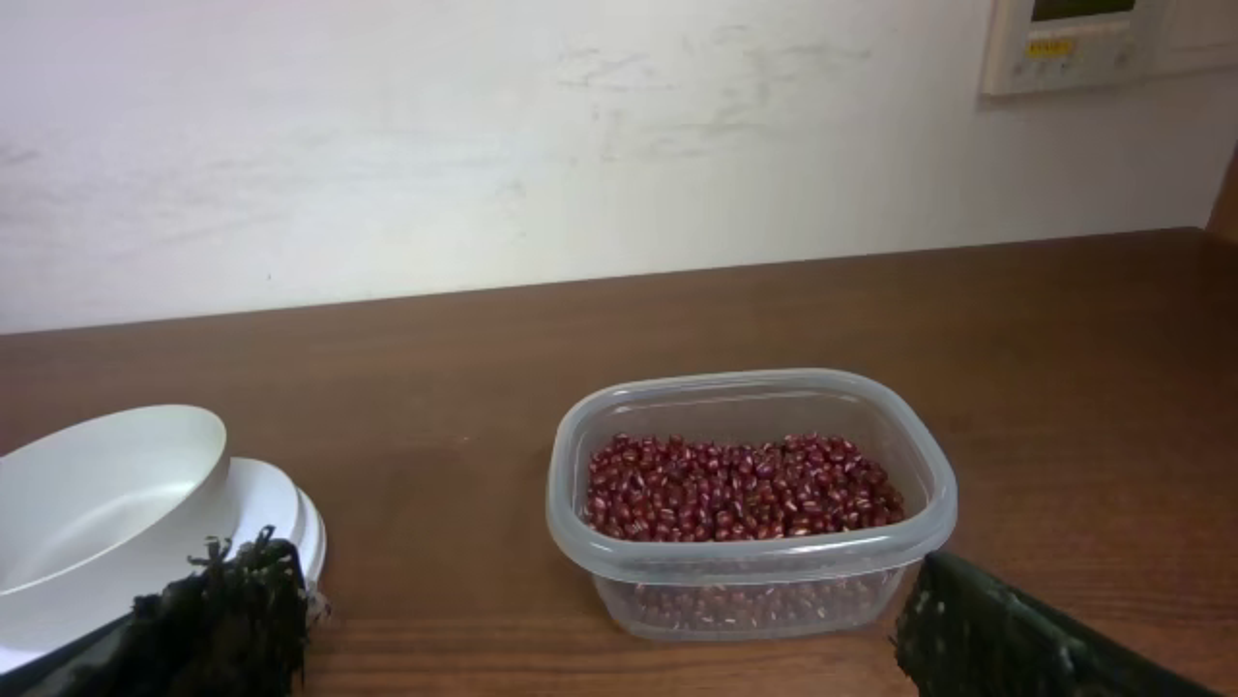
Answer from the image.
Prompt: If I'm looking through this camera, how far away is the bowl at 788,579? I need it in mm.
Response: Approximately 215 millimetres

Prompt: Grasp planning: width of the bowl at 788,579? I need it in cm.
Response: Approximately 15.3 centimetres

